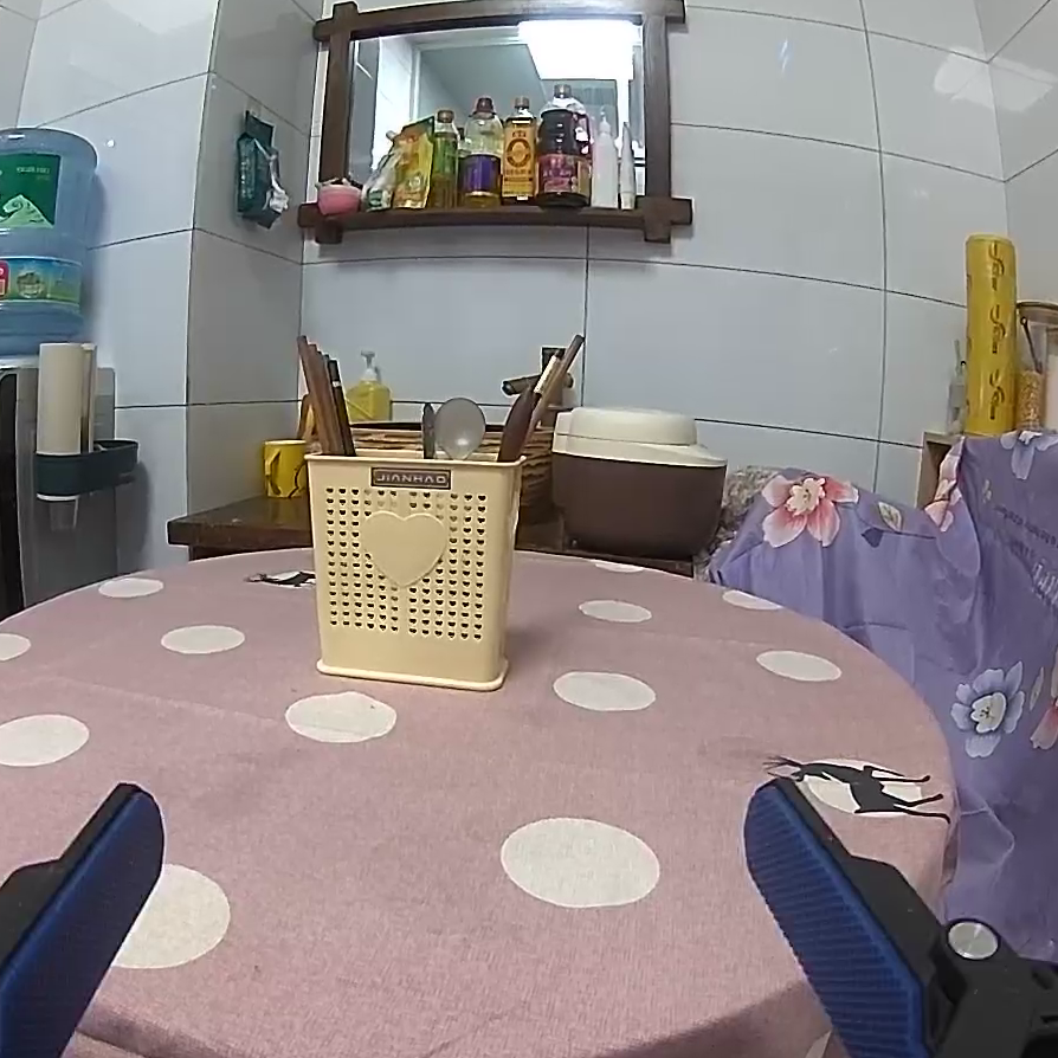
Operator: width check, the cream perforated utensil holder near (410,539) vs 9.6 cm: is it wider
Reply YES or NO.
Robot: YES
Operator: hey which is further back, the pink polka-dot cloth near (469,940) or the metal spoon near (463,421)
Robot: My answer is the metal spoon.
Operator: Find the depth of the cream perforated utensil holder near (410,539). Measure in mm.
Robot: About 483 mm.
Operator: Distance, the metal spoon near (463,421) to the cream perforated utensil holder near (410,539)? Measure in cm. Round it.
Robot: Straight line: 9 cm.
